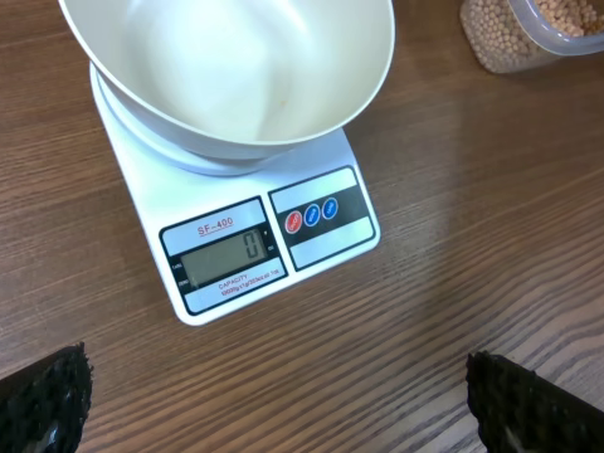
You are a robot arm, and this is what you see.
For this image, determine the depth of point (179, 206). 24.4 centimetres.
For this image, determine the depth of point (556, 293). 36.5 centimetres.
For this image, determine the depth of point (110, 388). 23.2 centimetres.
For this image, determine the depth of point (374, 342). 29.5 centimetres.
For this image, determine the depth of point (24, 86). 24.8 centimetres.
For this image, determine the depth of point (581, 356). 36.1 centimetres.
